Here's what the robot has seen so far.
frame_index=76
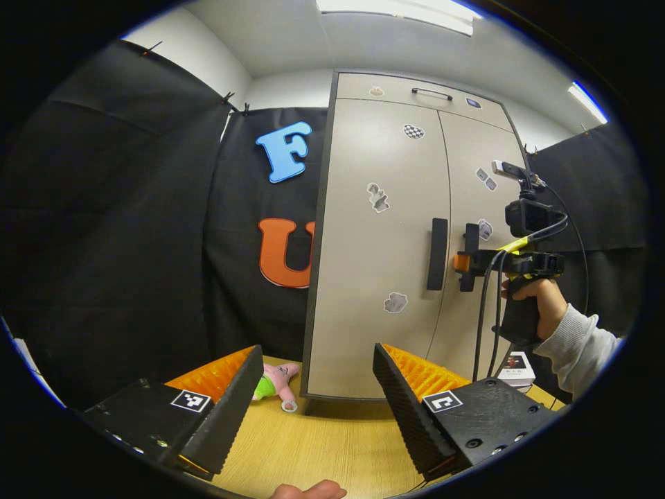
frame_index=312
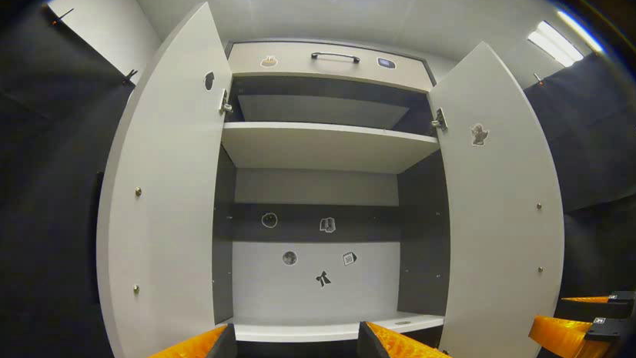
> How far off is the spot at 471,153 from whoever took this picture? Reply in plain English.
The estimated depth of the spot at 471,153 from the camera is 387 mm.
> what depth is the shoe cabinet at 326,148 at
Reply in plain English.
The camera depth at the shoe cabinet at 326,148 is 552 mm.
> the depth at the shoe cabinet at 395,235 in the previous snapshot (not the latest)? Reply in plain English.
The shoe cabinet at 395,235 in the previous snapshot (not the latest) has a depth from the camera of 397 mm.
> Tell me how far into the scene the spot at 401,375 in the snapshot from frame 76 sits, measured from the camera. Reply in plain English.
In camera coordinates, the spot at 401,375 in the snapshot from frame 76 has a depth of 96 mm.
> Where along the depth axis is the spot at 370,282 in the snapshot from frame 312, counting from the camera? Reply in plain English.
The photo places the spot at 370,282 in the snapshot from frame 312 at a depth of 664 mm.
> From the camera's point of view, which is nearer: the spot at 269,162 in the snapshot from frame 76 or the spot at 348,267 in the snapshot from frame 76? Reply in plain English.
For the spot at 269,162 in the snapshot from frame 76 versus the spot at 348,267 in the snapshot from frame 76, closer to the camera is the spot at 348,267 in the snapshot from frame 76.
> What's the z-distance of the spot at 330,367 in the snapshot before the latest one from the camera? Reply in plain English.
The camera sees the spot at 330,367 in the snapshot before the latest one at a depth of 404 mm.
